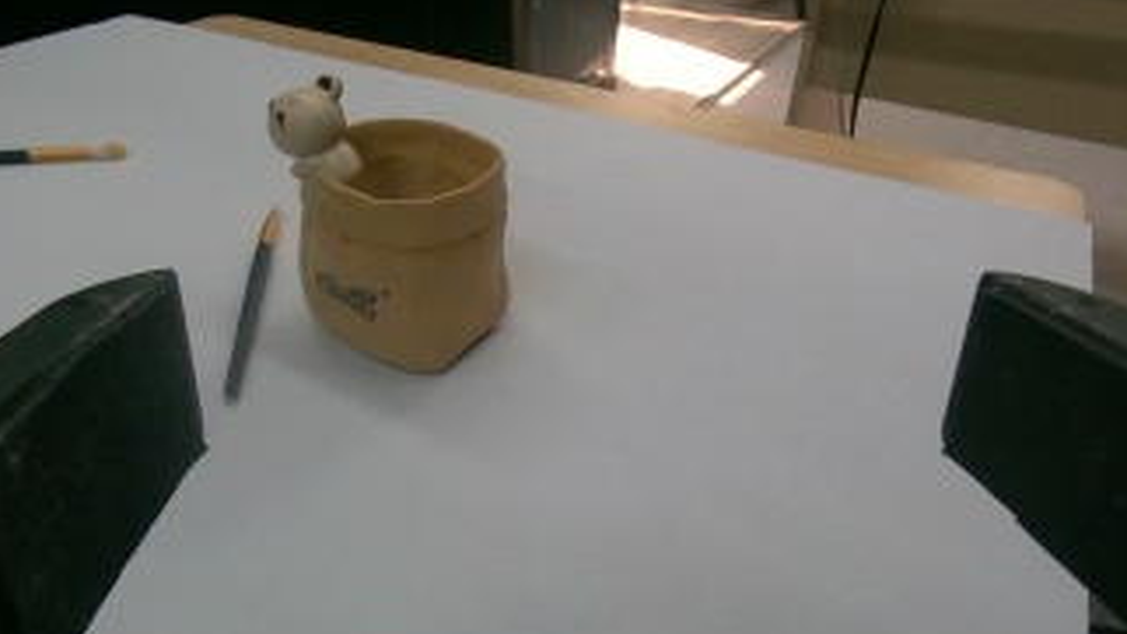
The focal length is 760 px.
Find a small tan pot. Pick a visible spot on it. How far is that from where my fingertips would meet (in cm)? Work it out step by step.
Where the fingertips would meet: at (590, 365), depth ≈ 11.2 cm
Small tan pot: at (404, 285), depth ≈ 27.6 cm
Ahead = object depth - fingertip depth = 27.6 - 11.2 = 16.4 cm
Right of the fingertips ≈ -5.4 cm
Down from the fingertips ≈ -1.9 cm
Distance = √(ahead² + right² + down²) = √(16.4² + (-5.4)² + (-1.9)²) = 17.4 cm
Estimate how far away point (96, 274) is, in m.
0.362
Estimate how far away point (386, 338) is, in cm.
29.2
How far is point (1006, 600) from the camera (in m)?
0.215
